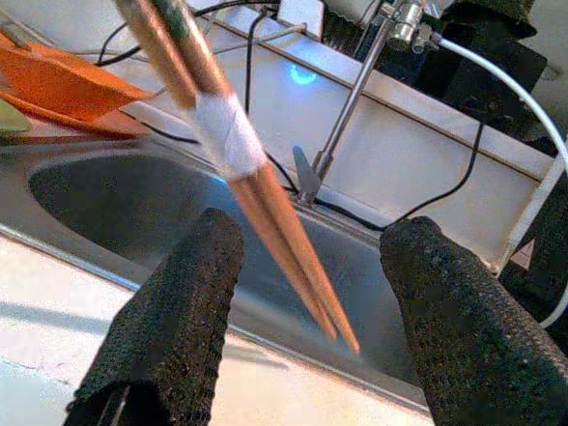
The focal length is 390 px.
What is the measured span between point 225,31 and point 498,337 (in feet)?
2.021

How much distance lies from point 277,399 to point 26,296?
0.342ft

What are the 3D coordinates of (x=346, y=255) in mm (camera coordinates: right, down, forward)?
(90, 61, 561)

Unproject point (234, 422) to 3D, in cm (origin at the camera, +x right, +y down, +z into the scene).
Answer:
(-1.7, 7.1, 13.3)

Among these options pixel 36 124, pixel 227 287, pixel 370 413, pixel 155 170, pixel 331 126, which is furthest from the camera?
pixel 331 126

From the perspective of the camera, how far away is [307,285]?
151 mm

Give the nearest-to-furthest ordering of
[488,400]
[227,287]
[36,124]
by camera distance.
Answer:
[488,400] → [227,287] → [36,124]

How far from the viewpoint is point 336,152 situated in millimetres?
631

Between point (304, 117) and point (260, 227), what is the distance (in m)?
0.514

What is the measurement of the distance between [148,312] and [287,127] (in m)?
0.577

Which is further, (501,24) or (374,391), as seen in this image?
(501,24)

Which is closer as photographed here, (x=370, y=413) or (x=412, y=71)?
(x=370, y=413)

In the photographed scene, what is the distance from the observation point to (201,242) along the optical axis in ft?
0.274

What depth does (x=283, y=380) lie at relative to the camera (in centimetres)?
16.5

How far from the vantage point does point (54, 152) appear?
33.6cm

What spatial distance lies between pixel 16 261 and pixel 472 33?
717 millimetres

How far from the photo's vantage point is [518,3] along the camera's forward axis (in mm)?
656

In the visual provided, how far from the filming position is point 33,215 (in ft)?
0.666

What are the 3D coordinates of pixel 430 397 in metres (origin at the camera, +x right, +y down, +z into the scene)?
(0.029, 0.037, 0.077)

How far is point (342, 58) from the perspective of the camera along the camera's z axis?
57.9 cm

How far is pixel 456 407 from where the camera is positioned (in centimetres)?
6.8

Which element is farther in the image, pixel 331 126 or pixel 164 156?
pixel 331 126

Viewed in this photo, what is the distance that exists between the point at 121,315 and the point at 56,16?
704 millimetres
